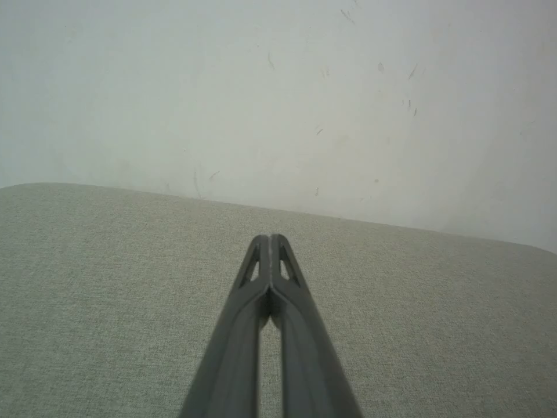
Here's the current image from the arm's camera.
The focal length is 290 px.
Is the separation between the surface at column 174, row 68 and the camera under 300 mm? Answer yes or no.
no
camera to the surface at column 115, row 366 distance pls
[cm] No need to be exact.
roughly 20 cm
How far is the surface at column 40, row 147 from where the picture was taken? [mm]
roughly 573 mm
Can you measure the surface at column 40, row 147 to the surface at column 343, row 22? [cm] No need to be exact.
roughly 64 cm
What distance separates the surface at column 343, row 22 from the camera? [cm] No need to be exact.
roughly 47 cm
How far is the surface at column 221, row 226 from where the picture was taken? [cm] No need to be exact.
roughly 39 cm
